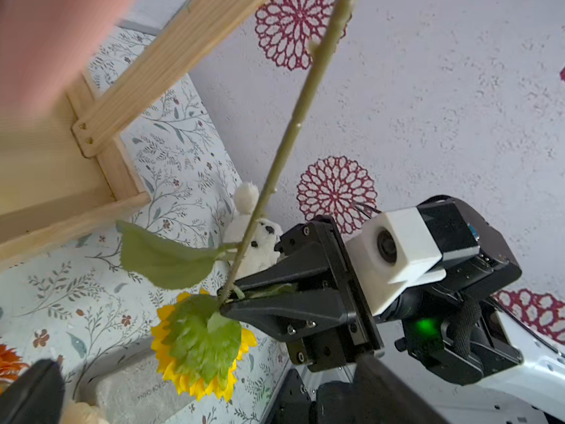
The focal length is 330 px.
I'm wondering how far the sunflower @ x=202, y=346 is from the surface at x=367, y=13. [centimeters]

65.9 centimeters.

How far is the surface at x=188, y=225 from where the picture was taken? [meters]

0.554 meters.

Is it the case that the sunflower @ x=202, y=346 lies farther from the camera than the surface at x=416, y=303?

No.

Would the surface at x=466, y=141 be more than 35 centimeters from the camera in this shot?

Yes.

